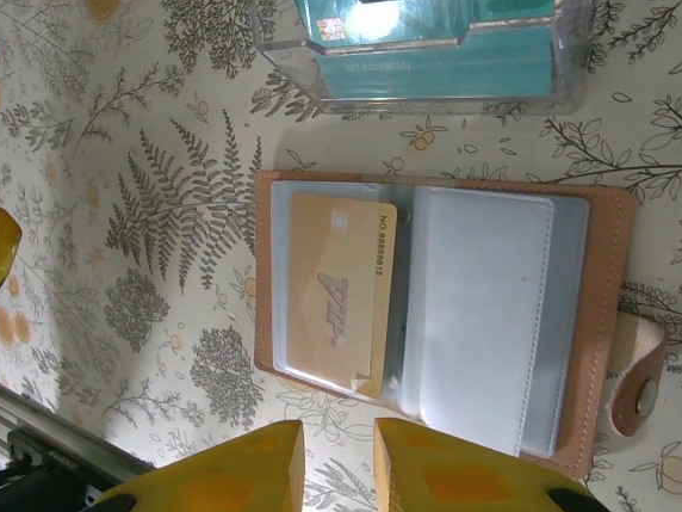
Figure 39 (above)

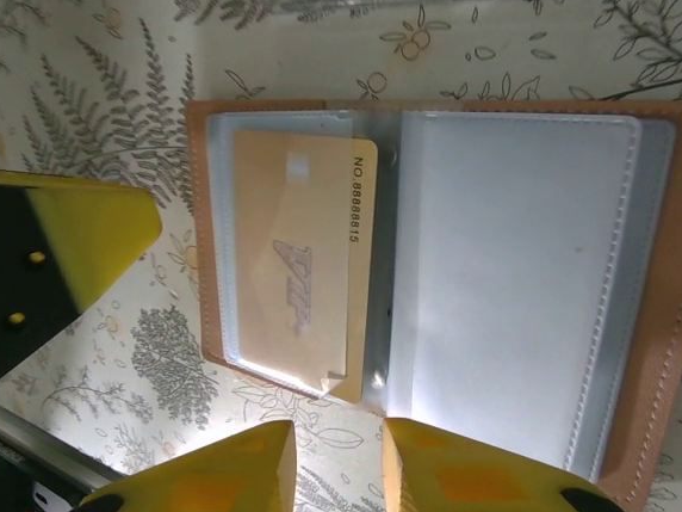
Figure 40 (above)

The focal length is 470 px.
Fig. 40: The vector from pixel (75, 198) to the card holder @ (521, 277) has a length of 11.7 centimetres.
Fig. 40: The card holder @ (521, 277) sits 11.8 centimetres from the camera.
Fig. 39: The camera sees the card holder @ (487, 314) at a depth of 17.1 centimetres.
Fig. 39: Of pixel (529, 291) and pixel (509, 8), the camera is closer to pixel (509, 8).
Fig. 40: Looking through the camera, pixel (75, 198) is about 12.0 centimetres away.
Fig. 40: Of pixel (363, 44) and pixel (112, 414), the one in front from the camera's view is pixel (363, 44).
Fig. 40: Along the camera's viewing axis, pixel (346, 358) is 15.1 centimetres out.
